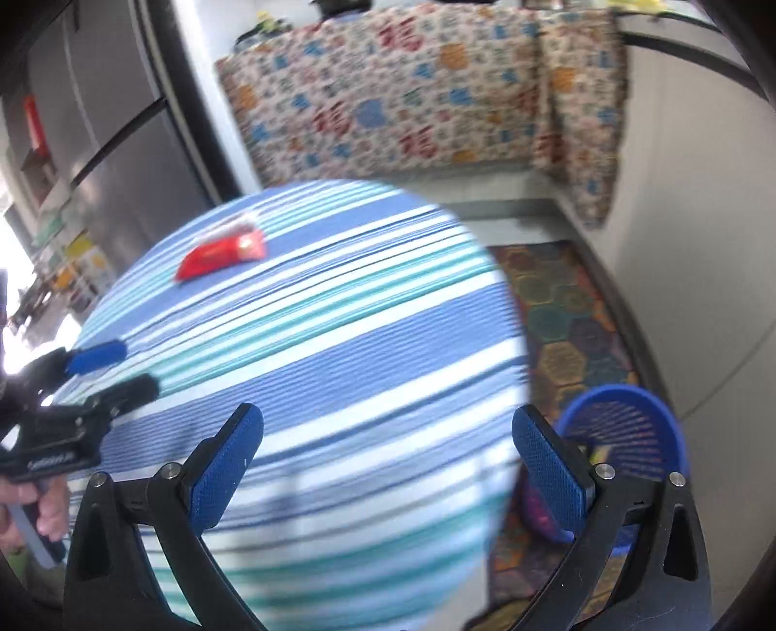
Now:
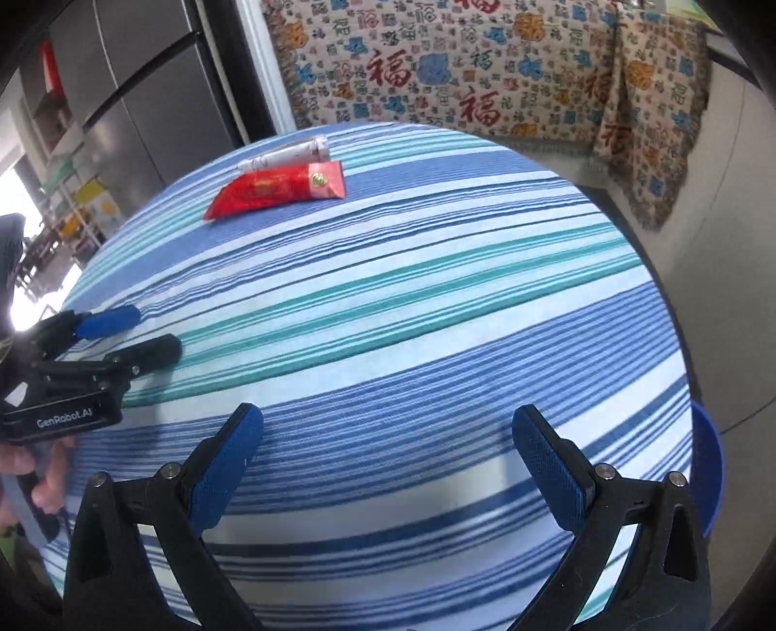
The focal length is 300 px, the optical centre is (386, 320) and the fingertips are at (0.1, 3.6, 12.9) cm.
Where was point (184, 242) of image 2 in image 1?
[162, 299]
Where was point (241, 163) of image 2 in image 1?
[199, 232]
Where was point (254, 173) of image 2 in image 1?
[203, 246]
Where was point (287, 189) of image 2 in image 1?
[227, 256]
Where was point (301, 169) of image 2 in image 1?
[233, 242]
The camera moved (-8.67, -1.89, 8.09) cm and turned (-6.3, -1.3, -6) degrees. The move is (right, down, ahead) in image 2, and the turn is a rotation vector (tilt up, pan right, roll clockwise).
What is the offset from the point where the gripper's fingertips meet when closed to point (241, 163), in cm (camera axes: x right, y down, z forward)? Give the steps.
Same point in image 1: (199, 232)
Lens distortion: too large to triangulate
Depth by eye ~ 20.2 cm
Right of the camera ~ -11.9 cm
Down from the camera ~ -12.9 cm
Offset = (right, down, depth) - fingertips = (-11.9, -12.9, 20.2) - (0.1, 3.6, 12.9) = (-12.0, -16.5, 7.3) cm
Between the fingers? no
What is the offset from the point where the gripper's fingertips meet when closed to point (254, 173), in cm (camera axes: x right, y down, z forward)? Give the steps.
Same point in image 1: (203, 246)
Lens distortion: too large to triangulate
Depth by eye ~ 20.9 cm
Right of the camera ~ -10.9 cm
Down from the camera ~ -12.2 cm
Offset = (right, down, depth) - fingertips = (-10.9, -12.2, 20.9) - (0.1, 3.6, 12.9) = (-11.0, -15.8, 8.0) cm
Between the fingers? no
